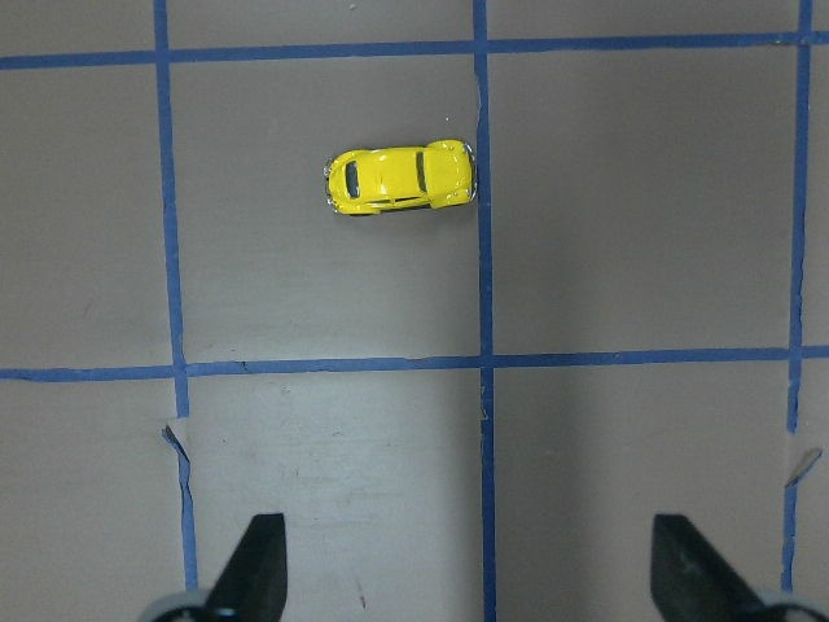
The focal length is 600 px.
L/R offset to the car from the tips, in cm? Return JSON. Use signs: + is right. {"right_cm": -4.9}
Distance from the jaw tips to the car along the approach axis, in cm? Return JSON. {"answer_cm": 27.9}
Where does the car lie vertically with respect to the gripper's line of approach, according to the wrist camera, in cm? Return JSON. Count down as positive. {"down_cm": -11.9}
